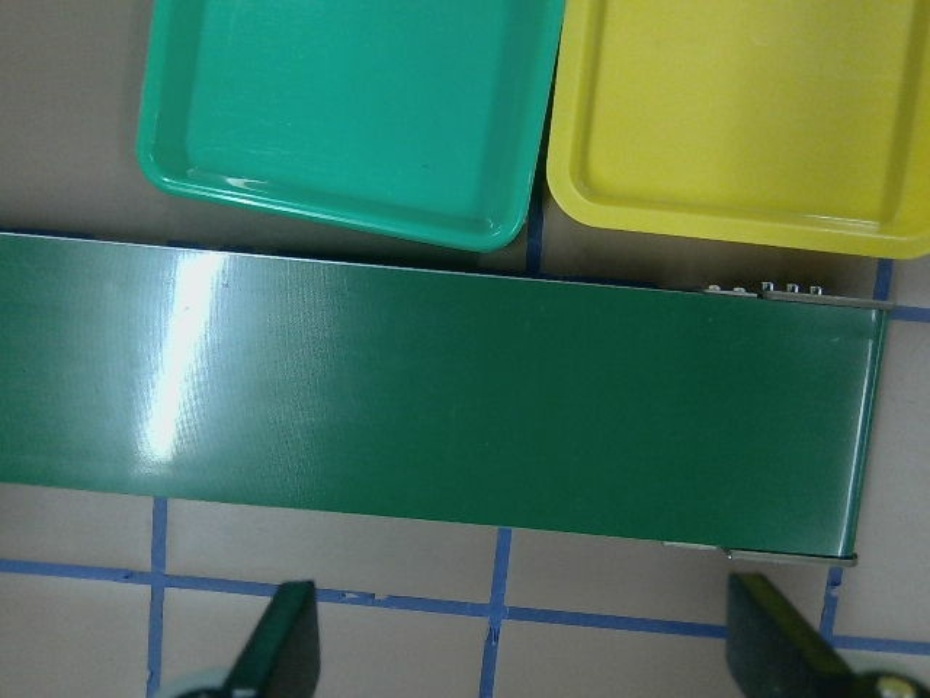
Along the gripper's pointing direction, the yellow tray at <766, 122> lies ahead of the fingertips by 30.2cm.
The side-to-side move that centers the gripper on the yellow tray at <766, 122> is 18.2cm right.
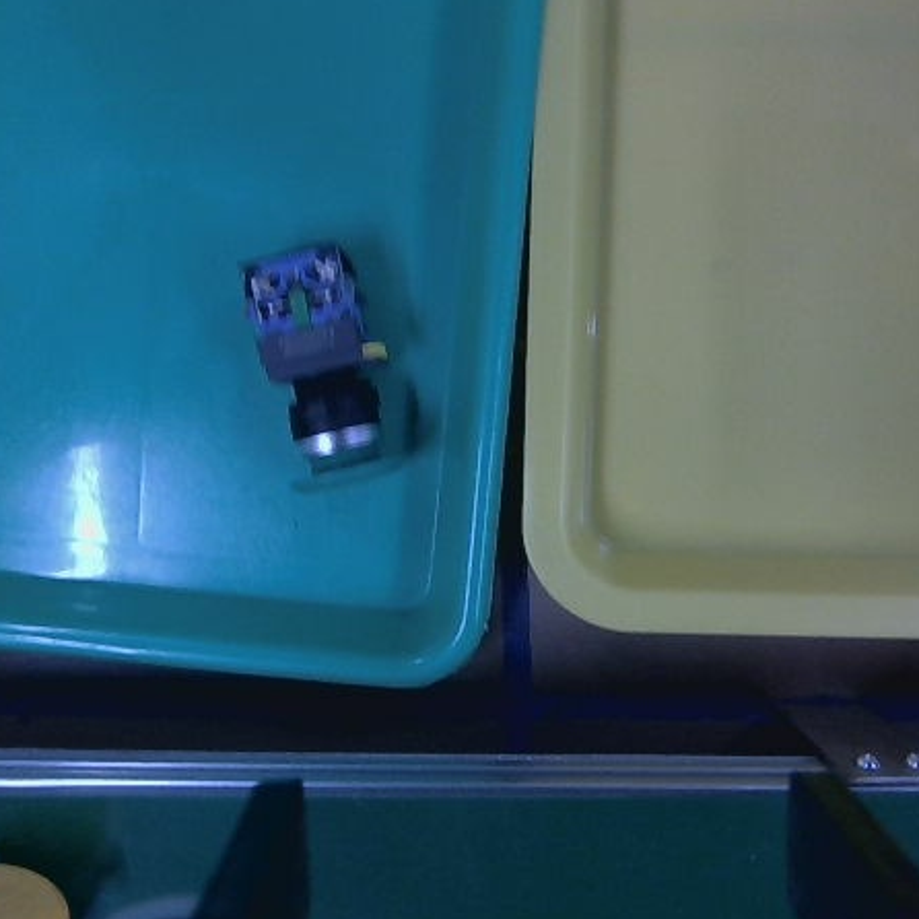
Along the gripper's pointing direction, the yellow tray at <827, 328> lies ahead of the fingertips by 17.7cm.
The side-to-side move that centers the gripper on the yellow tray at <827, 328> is 10.9cm right.
